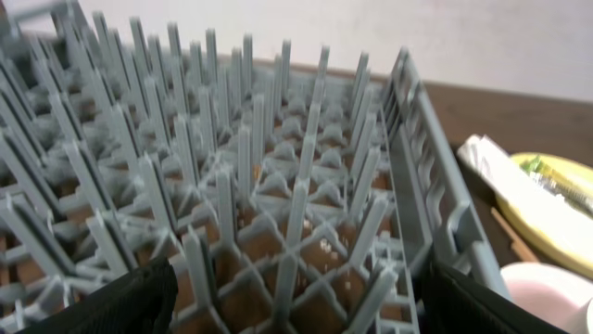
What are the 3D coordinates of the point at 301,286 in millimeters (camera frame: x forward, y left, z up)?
(236, -2, -93)

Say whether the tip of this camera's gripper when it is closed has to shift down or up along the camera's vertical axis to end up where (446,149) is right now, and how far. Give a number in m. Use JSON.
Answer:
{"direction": "up", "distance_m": 0.048}

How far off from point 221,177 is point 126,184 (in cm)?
14.6

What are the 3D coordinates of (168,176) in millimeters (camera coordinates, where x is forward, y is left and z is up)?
(311, 136, -9)

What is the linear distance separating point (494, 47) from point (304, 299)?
22.77 inches

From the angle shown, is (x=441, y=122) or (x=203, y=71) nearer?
(x=203, y=71)

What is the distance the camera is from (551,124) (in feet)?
1.690

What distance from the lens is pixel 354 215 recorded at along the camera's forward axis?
0.289 m

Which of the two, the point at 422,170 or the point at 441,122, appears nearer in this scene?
the point at 422,170

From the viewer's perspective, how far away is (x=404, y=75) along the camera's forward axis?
1.236 feet

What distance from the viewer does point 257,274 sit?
22.5 centimetres

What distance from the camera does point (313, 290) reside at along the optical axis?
0.737 ft

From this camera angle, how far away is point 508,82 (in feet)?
1.938

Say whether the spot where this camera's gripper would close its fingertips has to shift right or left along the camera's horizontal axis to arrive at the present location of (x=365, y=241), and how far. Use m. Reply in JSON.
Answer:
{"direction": "right", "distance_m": 0.051}

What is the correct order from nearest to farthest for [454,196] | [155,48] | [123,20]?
[454,196]
[155,48]
[123,20]

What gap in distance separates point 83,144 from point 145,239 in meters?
0.088

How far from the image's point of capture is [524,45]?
1.787 ft

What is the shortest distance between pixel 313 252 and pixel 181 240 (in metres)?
0.116

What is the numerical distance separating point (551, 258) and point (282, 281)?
28.0 centimetres

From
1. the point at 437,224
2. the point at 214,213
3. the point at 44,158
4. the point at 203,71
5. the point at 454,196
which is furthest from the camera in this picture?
the point at 203,71

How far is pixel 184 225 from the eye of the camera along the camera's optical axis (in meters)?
0.263

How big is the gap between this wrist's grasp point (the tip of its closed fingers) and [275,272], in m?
0.158

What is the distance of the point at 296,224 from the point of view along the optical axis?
0.222m

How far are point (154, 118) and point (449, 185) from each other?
29.0 cm

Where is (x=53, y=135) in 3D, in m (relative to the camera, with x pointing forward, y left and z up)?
(0.326, 0.269, 0.035)

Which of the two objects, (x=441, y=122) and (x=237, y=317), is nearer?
(x=237, y=317)

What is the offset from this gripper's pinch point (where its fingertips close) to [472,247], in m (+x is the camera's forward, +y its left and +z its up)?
(0.076, -0.100, -0.012)
